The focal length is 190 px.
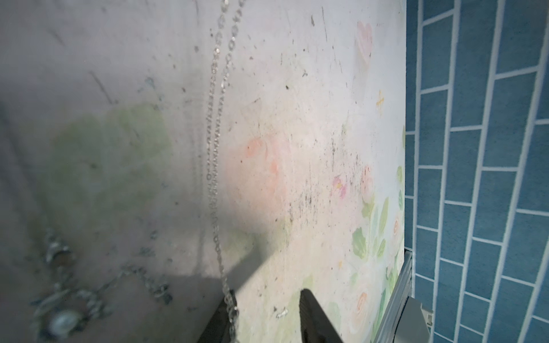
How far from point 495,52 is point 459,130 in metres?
0.097

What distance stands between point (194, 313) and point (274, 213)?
0.191ft

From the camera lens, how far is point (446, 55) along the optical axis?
0.284 metres

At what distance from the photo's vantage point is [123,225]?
63mm

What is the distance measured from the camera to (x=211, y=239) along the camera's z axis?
8.6cm

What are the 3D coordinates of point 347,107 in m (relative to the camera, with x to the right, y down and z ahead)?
(0.068, -0.061, 0.164)

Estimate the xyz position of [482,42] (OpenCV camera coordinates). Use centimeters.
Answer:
(28.6, -17.8, 25.8)

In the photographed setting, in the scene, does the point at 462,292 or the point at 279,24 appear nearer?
the point at 279,24

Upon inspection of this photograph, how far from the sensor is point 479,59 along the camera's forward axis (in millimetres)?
265

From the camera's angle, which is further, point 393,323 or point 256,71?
point 393,323

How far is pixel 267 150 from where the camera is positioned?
105 mm

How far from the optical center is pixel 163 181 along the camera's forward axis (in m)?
0.070

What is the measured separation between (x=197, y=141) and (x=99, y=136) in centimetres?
3.0

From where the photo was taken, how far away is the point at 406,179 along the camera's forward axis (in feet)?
1.260

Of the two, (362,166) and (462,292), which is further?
(462,292)

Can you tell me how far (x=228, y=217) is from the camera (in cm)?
9.1

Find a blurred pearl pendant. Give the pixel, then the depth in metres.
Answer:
[62, 322], 0.055 metres

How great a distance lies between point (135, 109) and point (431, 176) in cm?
45.1

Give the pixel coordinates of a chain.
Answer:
(213,148)
